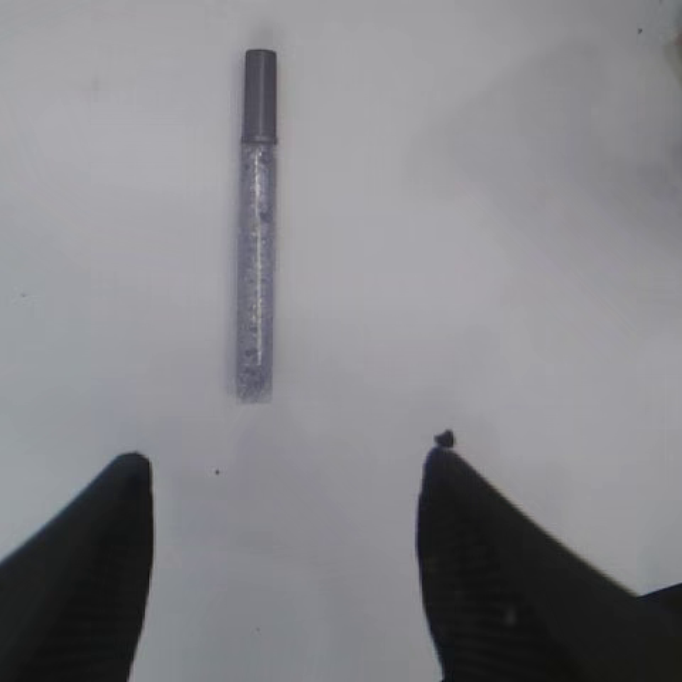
* **gripper-frame vertical shift to the silver colored glue pen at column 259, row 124 (inches):** up 2
* **end effector approach distance the silver colored glue pen (inches):** 6
